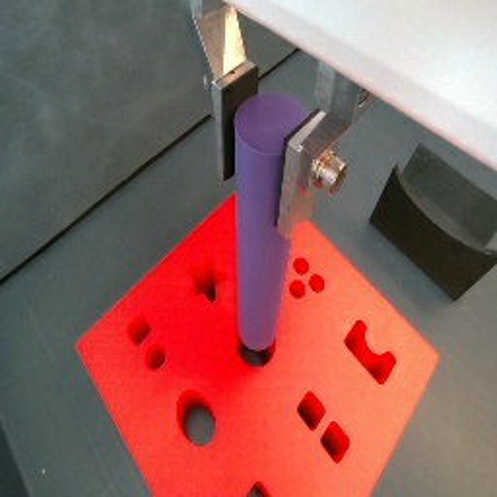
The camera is 0.305 metres above the tabletop.
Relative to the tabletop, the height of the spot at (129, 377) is 0.049 metres.
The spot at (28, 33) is 0.121 metres above the tabletop.
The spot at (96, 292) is 0.000 metres above the tabletop.
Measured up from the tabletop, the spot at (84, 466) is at 0.000 metres.
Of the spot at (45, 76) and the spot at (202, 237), the spot at (45, 76) is higher.
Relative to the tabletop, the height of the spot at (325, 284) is 0.050 metres.
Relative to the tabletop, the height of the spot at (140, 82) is 0.061 metres.
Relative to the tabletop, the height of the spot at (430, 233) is 0.042 metres.
